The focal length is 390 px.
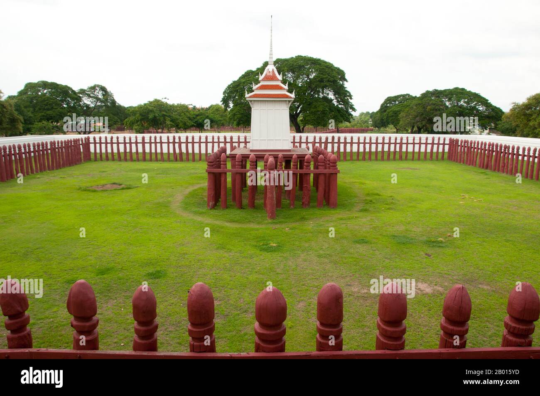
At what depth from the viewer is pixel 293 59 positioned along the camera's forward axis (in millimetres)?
33500

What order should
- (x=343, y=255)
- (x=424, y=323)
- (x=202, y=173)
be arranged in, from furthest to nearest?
(x=202, y=173), (x=343, y=255), (x=424, y=323)

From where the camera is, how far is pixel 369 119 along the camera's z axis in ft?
250

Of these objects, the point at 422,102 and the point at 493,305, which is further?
the point at 422,102

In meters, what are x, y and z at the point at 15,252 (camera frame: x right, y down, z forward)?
(-4.09, 0.87, 6.20)

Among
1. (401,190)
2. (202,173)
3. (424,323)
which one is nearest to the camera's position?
(424,323)

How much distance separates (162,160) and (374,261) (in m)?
16.5

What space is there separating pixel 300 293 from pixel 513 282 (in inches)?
113

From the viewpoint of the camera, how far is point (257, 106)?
1085cm

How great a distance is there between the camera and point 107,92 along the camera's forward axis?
151ft

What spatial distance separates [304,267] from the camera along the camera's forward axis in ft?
18.4

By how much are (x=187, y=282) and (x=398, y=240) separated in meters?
3.83

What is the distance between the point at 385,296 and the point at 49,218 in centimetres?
809

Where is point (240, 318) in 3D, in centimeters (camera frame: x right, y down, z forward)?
(-32, 129, 416)

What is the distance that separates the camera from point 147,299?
239 centimetres

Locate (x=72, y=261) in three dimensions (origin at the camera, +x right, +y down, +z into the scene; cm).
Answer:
(-296, 96, 579)

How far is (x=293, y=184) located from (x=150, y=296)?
22.6 feet

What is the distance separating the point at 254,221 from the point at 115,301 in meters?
3.98

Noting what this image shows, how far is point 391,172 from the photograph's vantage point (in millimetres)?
15844

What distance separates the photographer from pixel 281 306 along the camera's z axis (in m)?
2.28

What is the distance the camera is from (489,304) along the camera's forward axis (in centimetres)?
452

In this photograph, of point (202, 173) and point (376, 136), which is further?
point (376, 136)
